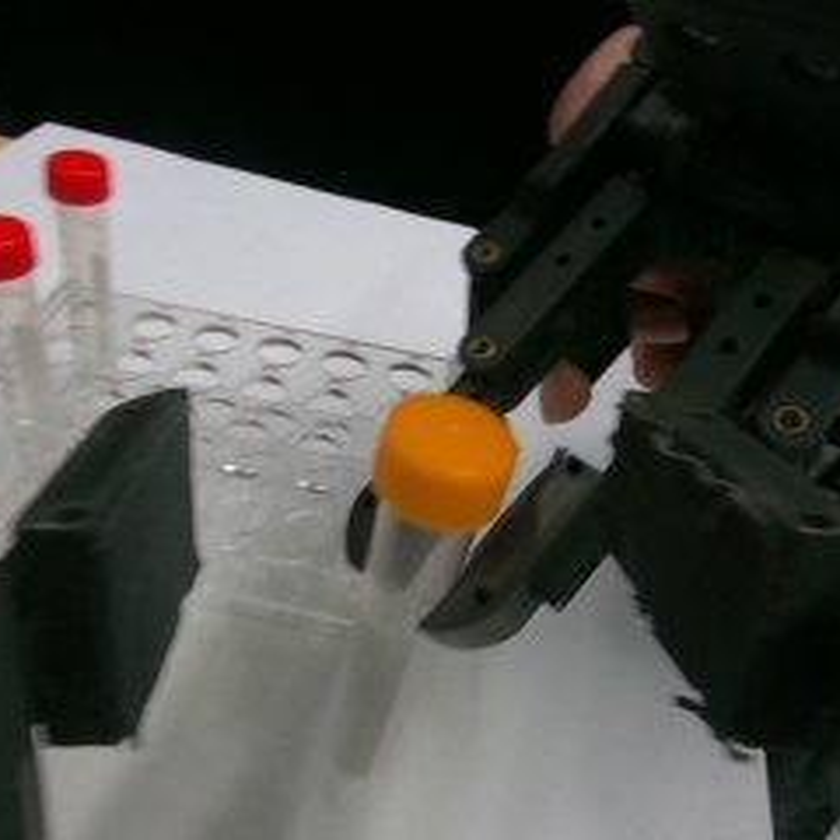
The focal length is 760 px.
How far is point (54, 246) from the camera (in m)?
0.446
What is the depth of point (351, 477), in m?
0.238
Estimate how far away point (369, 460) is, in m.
0.243
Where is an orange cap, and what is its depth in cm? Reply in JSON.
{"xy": [449, 446], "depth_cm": 11.2}
